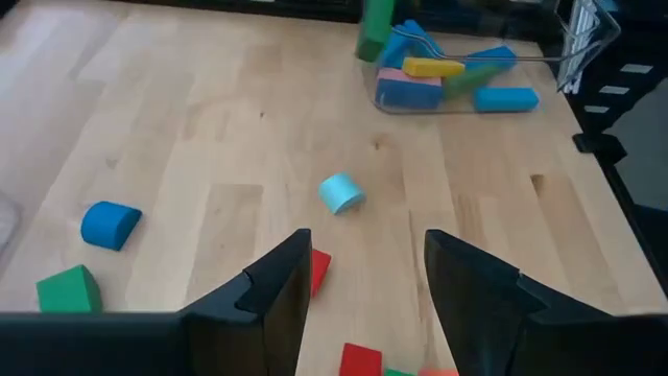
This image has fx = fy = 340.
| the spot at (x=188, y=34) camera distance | 433 mm |
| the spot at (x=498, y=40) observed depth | 497 mm |
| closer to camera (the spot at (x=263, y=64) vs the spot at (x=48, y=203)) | The spot at (x=48, y=203) |
